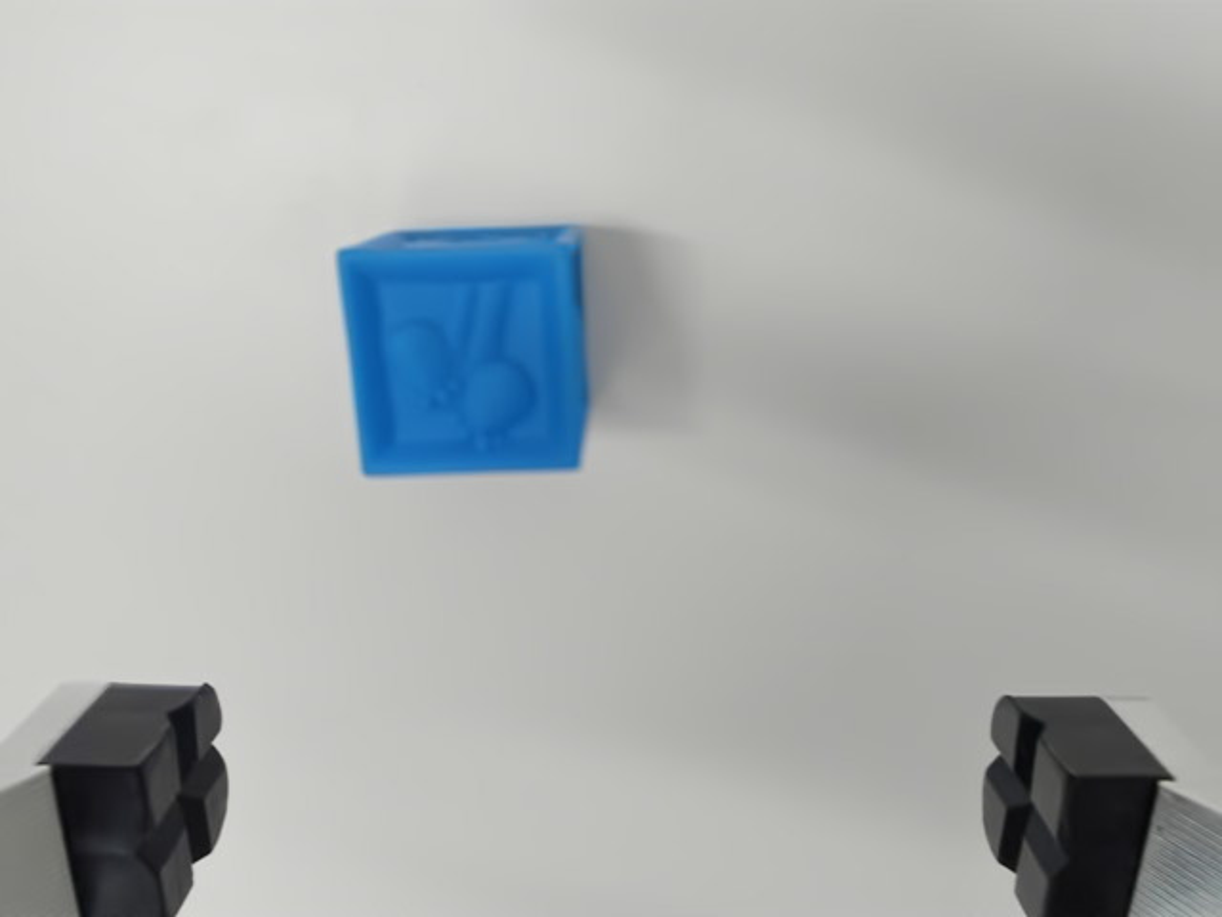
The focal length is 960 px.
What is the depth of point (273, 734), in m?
0.32
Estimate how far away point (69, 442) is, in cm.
28.9
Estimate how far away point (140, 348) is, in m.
0.28
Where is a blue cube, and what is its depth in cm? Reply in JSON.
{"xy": [464, 316], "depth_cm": 22.9}
